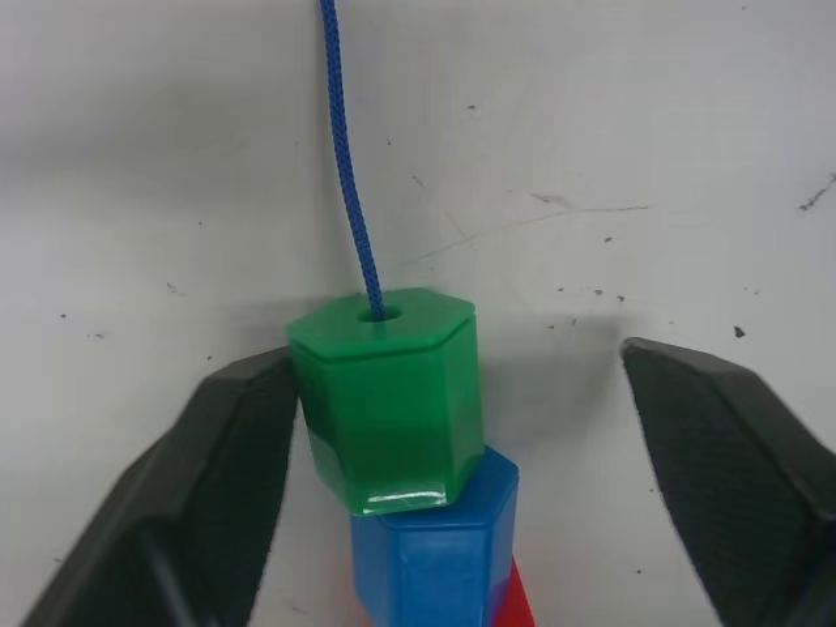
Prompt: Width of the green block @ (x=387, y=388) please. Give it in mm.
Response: 31 mm

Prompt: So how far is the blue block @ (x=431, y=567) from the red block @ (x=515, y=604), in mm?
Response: 29 mm

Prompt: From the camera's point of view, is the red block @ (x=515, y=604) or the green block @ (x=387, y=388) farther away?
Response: the red block

